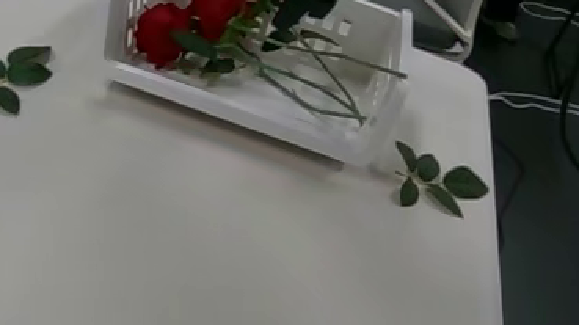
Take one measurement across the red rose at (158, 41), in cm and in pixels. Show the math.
Actual span ~ 7.7 cm
Endpoints: (152, 64), (169, 3)
Span in pixels = sqrt((169 - 152)**2 + (64 - 3)**2) = 63 px
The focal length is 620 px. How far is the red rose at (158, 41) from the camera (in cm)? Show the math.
Depth = focal length * actual span / span in pixels = 620 * 7.7 / 63 = 75.8 cm
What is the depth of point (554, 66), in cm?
312.4
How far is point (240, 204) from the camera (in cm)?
65.6
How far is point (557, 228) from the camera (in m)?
2.173
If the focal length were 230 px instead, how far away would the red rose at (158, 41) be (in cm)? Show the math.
Depth = focal length * actual span / span in pixels = 230 * 7.7 / 63 = 28.1 cm
